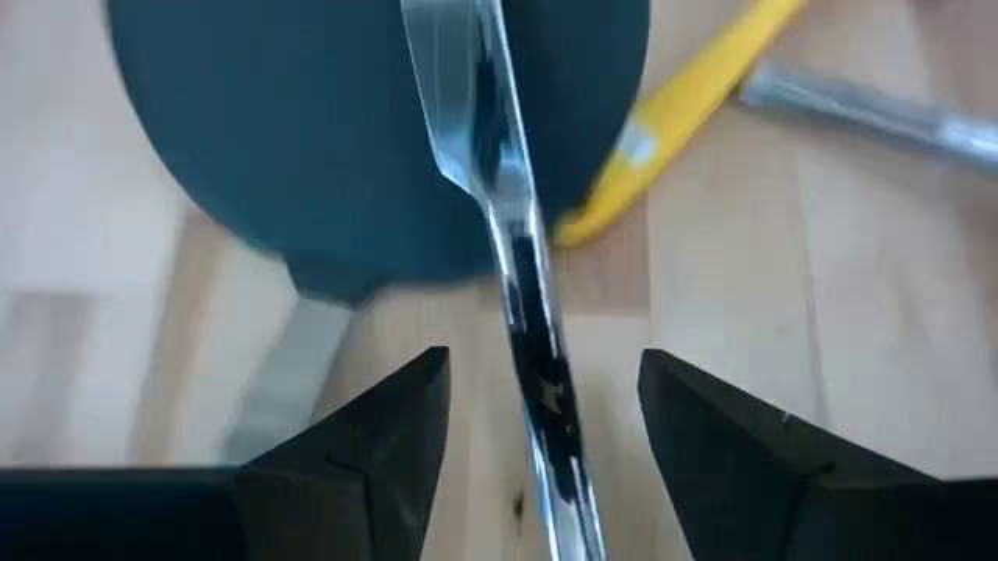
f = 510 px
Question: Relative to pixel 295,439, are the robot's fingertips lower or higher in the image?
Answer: Higher.

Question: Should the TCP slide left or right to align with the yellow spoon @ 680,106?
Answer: Right.

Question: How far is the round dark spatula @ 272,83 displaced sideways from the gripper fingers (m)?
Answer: Left: 0.063 meters.

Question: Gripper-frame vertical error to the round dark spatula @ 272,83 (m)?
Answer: Up: 0.058 meters.

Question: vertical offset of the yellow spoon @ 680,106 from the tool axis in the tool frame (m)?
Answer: Up: 0.052 meters.

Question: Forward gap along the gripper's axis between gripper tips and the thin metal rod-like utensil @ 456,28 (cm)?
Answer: Roughly 1.4 centimeters.

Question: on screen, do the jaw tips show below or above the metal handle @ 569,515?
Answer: Above.

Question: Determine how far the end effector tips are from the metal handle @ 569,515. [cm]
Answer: Roughly 3.7 centimeters.

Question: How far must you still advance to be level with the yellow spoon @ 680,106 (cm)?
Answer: Roughly 5.1 centimeters.

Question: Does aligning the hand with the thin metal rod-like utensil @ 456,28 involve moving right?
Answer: Nope.

